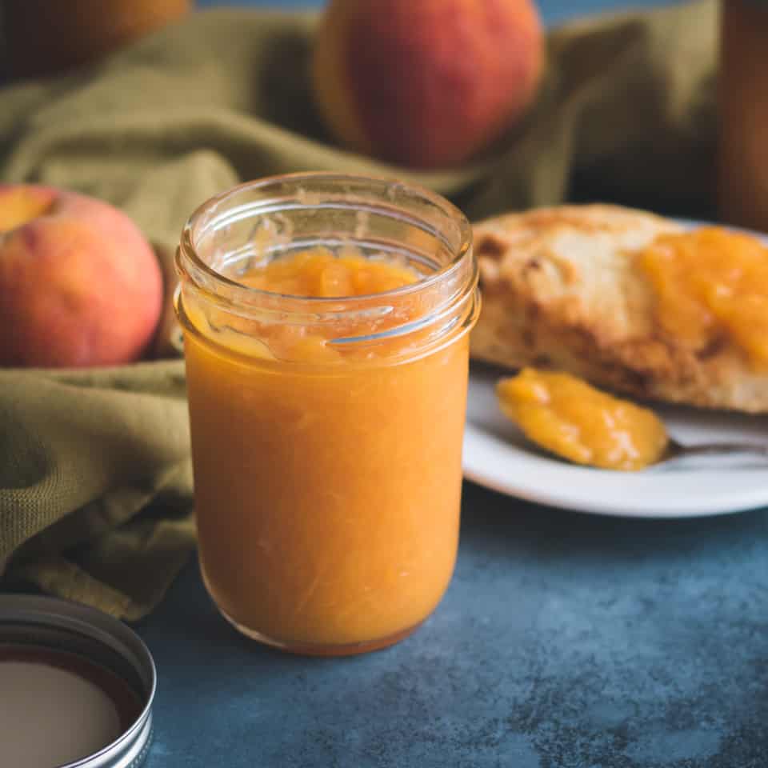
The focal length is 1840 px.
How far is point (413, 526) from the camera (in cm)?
42.2
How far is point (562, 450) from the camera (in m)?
0.478
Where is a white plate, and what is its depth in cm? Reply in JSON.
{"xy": [698, 476], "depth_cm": 47.7}
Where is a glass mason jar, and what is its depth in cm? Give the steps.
Location: (326, 408)
Edges: (322, 174), (326, 654)
Apparent size = √((326 - 322)² + (654 - 174)²) = 480 px
Real size ≈ 10.8 cm
Distance = focal length · real size / apparent size = 1840 · 10.8 / 480 = 41.4 cm
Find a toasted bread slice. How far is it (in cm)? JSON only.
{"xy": [621, 331], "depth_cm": 50.7}
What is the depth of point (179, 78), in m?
0.629
